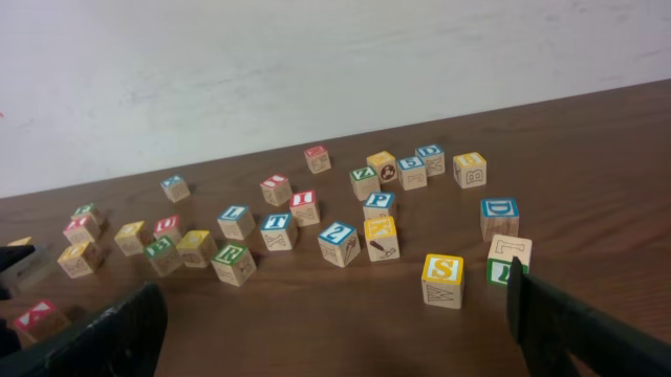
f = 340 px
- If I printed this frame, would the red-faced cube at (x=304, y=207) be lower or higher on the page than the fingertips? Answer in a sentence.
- In the frame, the red-faced cube at (x=304, y=207) appears higher than the fingertips.
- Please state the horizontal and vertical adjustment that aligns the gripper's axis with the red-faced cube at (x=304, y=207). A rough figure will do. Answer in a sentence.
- It's 1 inch to the left and 5 inches down in the gripper's frame.
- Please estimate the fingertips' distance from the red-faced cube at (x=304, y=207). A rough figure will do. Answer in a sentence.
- Distance is 12 inches.
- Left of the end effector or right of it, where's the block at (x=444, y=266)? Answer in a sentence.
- For the block at (x=444, y=266), it's right.
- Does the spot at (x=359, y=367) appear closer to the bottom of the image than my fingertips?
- Yes.
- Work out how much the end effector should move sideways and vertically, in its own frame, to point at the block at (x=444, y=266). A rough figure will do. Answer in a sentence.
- The sideways and vertical offset from the gripper's axis to the block at (x=444, y=266) is 4 inches right and 4 inches down.
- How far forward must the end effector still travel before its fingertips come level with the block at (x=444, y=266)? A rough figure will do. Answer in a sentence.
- The block at (x=444, y=266) is 6 inches ahead.
